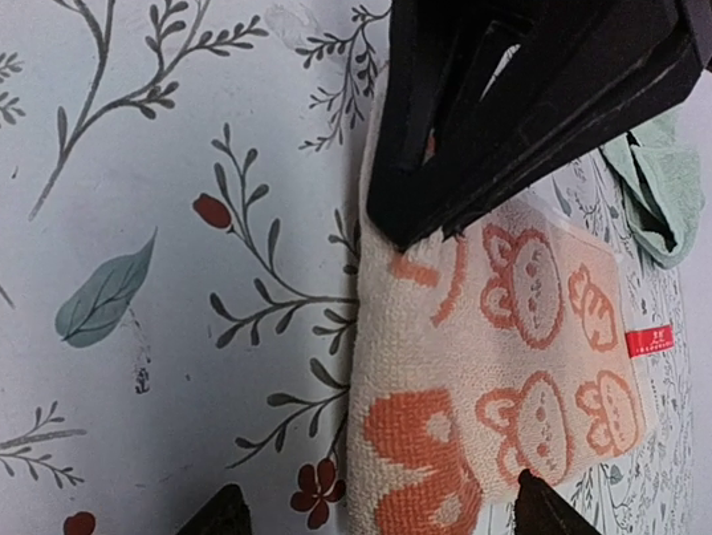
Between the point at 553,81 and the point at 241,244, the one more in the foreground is the point at 553,81.
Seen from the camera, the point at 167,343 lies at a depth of 94 mm.
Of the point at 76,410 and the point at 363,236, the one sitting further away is the point at 363,236.
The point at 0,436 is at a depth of 66 mm.
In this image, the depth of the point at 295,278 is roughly 120 mm.
